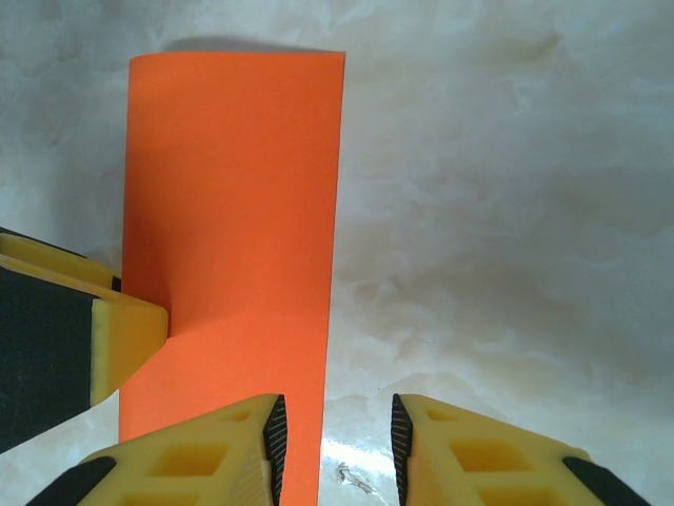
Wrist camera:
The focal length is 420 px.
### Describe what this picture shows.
An orange sheet lies on a pale marbled surface, with a yellow and black object reaching in from the left and a gripper's fingers at the bottom.

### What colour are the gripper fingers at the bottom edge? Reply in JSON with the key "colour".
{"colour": "yellow"}

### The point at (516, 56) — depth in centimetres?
12.4 cm

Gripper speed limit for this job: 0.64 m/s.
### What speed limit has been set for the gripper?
0.64 m/s

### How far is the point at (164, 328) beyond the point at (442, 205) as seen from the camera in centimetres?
2.9 cm

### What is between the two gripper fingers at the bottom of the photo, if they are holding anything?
Nothing, the fingers are open

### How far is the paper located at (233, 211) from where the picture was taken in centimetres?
16.0 cm

